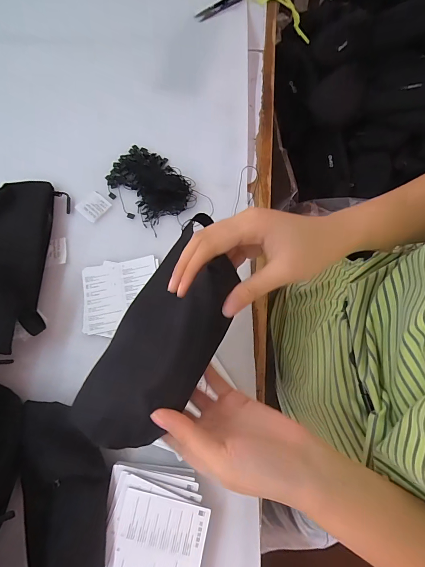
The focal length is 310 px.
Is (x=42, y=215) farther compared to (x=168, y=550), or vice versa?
(x=42, y=215)

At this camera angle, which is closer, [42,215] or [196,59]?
[42,215]

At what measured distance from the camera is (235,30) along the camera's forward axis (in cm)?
52.1

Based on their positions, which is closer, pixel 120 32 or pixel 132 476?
pixel 132 476

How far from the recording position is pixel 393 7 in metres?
0.68

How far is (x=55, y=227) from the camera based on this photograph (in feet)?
1.44

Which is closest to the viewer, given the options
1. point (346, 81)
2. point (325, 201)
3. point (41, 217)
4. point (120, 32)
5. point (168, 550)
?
point (168, 550)

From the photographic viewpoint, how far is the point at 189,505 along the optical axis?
0.32 meters

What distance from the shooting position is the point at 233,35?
0.52m

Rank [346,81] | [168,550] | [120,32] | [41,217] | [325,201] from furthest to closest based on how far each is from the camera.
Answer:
[346,81]
[325,201]
[120,32]
[41,217]
[168,550]

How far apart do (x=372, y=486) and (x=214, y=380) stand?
14.1cm

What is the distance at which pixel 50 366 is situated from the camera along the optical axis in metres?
0.38

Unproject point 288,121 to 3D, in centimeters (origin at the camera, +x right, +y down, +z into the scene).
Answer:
(16.8, -35.6, 68.3)

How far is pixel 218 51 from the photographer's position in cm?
51.8

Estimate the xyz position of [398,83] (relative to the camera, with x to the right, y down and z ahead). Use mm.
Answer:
(430, -461, 715)

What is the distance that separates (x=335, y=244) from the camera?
249 millimetres

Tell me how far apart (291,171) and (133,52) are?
36.4 centimetres

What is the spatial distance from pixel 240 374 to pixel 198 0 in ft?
2.10

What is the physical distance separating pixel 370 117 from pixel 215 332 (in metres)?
0.72

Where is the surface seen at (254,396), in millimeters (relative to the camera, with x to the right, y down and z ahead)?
(50, 136, 374)

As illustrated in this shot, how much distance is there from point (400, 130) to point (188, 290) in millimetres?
735

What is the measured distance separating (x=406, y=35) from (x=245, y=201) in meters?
0.60

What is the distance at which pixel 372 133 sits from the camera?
0.71 m
